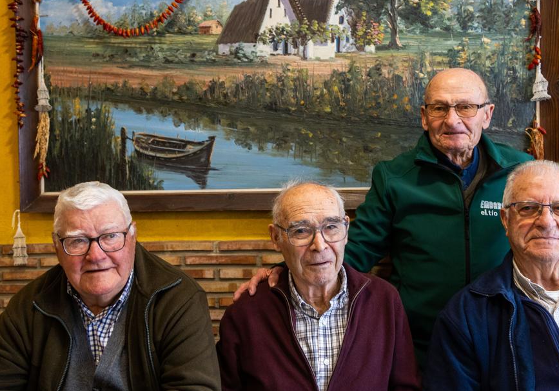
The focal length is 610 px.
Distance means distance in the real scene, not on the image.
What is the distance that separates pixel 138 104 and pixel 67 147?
0.40 m

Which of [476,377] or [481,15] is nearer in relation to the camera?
[476,377]

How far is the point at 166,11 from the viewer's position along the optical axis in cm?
282

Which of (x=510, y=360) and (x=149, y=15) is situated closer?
(x=510, y=360)

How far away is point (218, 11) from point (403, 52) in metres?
0.87

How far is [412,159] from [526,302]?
79 centimetres

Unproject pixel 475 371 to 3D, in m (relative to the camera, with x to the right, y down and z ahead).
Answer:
(0.57, 0.51, 1.76)

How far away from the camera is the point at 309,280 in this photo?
196 cm

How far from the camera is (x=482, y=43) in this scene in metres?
2.59

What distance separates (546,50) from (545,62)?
49 millimetres

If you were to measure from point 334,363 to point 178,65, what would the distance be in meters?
1.60

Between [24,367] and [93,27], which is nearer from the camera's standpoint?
[24,367]

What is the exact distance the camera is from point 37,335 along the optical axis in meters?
1.90

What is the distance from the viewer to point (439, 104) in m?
2.23

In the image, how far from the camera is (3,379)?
6.14 ft

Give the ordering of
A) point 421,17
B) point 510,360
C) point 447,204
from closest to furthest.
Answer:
point 510,360 → point 447,204 → point 421,17

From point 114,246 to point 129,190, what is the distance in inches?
40.5

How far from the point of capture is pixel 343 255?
6.61 feet

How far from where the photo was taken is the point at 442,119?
2.23m

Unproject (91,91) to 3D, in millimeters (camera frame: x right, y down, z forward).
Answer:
(-884, -491, 2888)

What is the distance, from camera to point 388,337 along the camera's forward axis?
1.92 meters

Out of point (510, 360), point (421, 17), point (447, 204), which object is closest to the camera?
point (510, 360)

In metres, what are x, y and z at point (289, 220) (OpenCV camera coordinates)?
(0.03, 0.08, 1.98)
